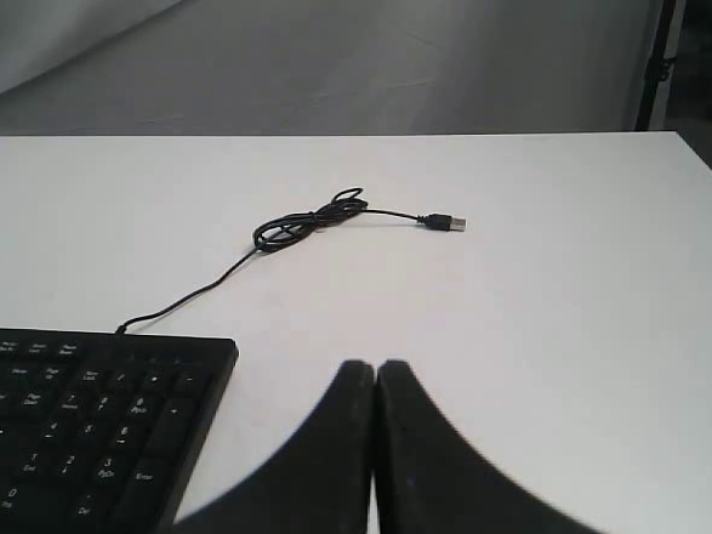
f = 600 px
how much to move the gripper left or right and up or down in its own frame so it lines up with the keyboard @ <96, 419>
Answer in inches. Left 5.2 in, down 4.0 in
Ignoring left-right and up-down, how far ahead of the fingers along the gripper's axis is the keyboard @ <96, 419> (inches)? 6.0 in
